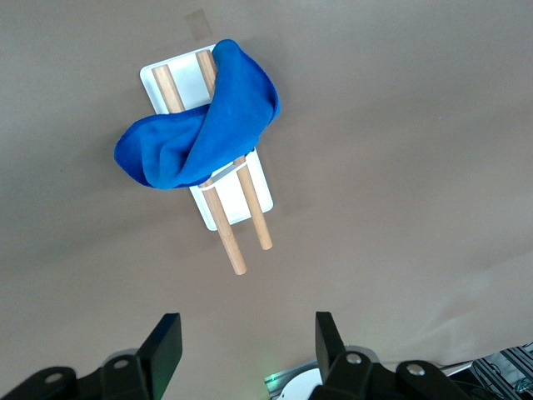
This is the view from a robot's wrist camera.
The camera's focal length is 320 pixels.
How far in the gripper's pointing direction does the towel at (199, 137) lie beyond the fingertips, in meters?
About 0.12 m along the axis.
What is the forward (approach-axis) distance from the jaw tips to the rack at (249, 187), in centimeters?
21 cm more.
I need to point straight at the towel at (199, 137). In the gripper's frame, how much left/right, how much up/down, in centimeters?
To center the towel at (199, 137) on the tool axis, the gripper moves 5 cm to the left and 11 cm up.
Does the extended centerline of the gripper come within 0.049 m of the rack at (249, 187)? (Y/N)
N
